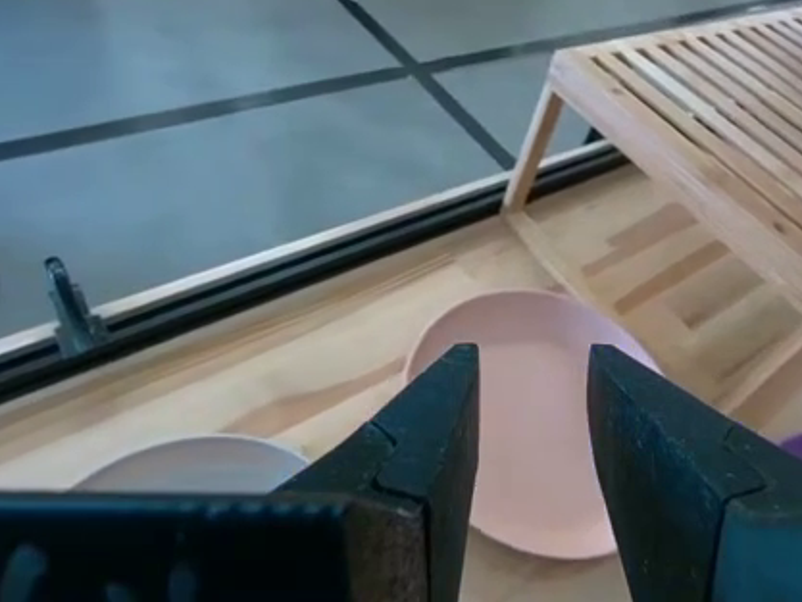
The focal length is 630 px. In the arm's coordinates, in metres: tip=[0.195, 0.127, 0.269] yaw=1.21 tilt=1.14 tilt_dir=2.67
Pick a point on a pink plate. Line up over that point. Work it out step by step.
Pink plate: pixel (533, 329)
Going straight down, the gripper lands: below the picture
Error right in the picture ~ 0.093 m
Error up in the picture ~ 0.247 m
Picture right, in the arm's axes = (cos(yaw), sin(yaw)) = (cos(1.21), sin(1.21)) = (0.353, 0.936)
Picture up, in the arm's axes = (-sin(yaw), cos(yaw)) = (-0.936, 0.353)
Move = error right * picture right + error up * picture up = 0.093 * (0.353, 0.936) + 0.247 * (-0.936, 0.353) = (-0.198, 0.174) m
Goal = tip + move = (0.195, 0.127) + (-0.198, 0.174) = (-0.003, 0.301) m
Length of the move = sqrt((-0.198)**2 + 0.174**2) = 0.264 m
Lined up before the move (within 0.02 m)? 0.264 >= 0.02, so no
